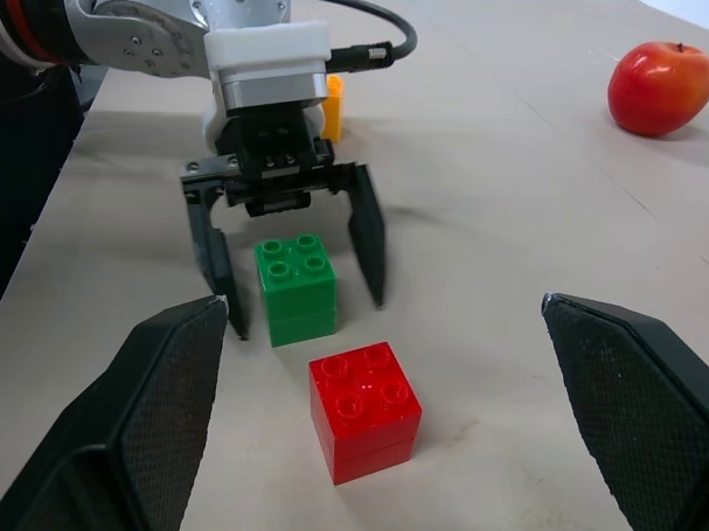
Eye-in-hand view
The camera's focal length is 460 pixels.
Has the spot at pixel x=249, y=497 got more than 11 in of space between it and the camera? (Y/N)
N
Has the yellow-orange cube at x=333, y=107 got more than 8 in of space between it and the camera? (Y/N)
Y
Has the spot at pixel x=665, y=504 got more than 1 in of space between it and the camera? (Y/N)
Y
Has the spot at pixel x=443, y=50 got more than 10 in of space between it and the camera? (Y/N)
Y
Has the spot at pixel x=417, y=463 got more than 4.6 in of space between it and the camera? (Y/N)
Y
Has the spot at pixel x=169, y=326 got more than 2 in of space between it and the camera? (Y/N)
Y
